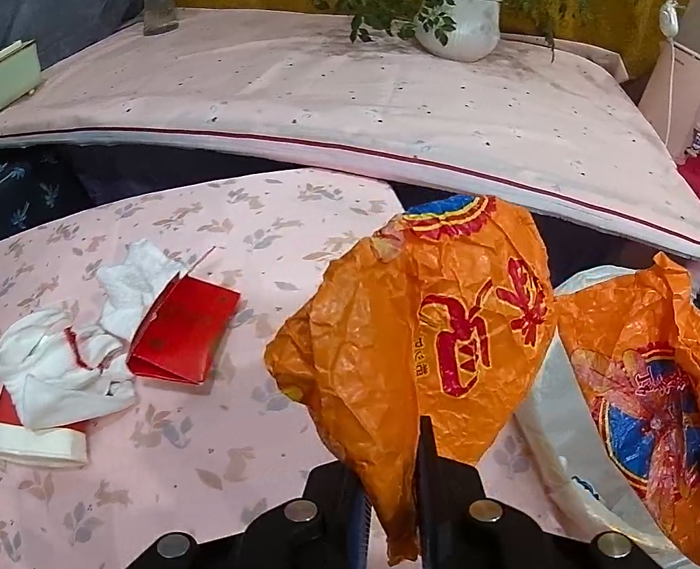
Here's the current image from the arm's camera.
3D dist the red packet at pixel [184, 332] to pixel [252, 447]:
9.2 centimetres
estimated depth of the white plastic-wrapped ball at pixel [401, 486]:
No white plastic-wrapped ball in view
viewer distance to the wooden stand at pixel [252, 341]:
Not in view
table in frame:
Y
